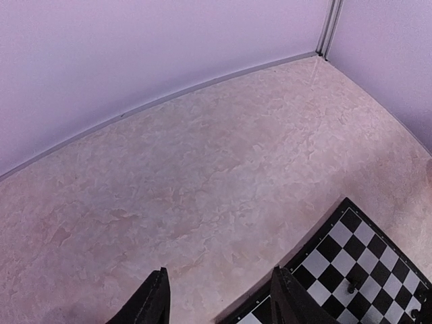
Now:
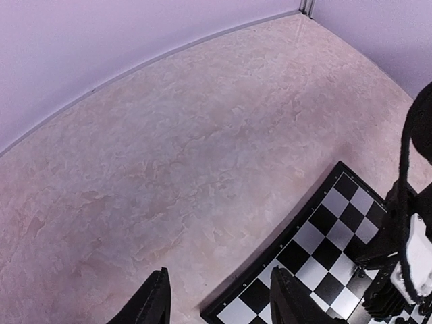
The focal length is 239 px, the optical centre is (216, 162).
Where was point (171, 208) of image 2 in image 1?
[195, 231]
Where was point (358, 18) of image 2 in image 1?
[370, 62]
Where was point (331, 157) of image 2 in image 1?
[339, 194]
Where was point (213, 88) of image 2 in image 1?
[236, 125]
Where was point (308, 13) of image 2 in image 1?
[324, 55]
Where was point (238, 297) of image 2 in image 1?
[251, 312]
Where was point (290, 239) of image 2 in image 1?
[299, 264]
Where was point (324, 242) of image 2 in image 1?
[329, 268]
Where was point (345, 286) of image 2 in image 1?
[346, 307]
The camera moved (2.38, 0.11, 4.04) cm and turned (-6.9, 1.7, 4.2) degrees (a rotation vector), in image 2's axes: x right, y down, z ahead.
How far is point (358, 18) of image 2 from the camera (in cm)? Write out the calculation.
In image 1: (370, 62)
Lens distortion: too large to triangulate
Estimated depth: about 48.6 cm
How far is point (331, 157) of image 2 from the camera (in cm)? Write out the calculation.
In image 1: (339, 194)
Lens distortion: too large to triangulate
Estimated depth: about 34.1 cm
